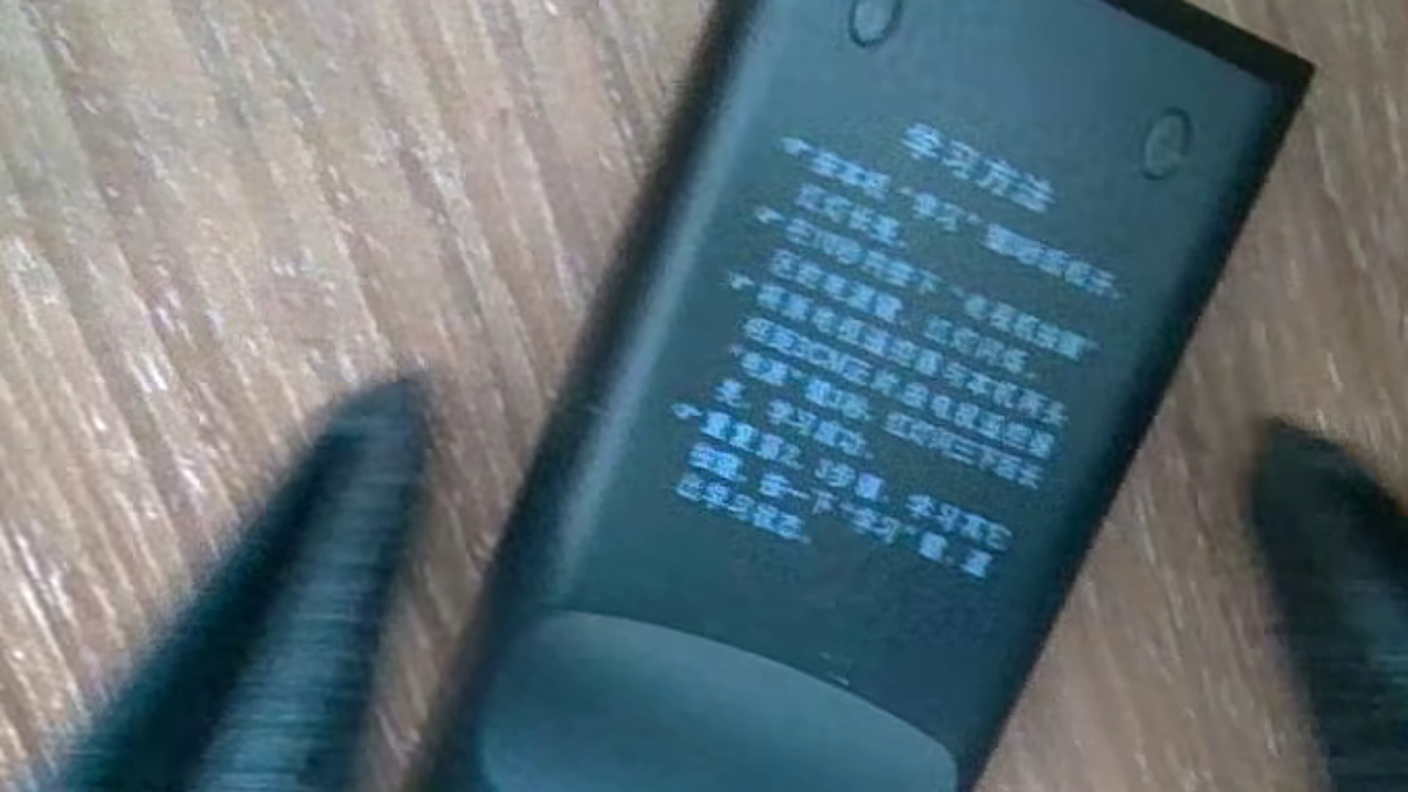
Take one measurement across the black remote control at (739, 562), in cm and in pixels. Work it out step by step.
Physical size ≈ 4.7 cm
Edges: (533, 467), (1018, 691)
Size in pixels = √((1018 - 533)² + (691 - 467)²) = 534 px
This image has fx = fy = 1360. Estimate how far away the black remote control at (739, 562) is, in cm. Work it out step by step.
Distance = focal length × physical size / size in pixels = 1360 × 4.7 / 534 = 12.0 cm
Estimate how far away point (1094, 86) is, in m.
0.111
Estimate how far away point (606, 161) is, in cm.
12.6
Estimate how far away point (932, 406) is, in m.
0.115
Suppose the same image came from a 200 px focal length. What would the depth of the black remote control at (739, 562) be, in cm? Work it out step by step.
Distance = focal length × physical size / size in pixels = 200 × 4.7 / 534 = 1.8 cm
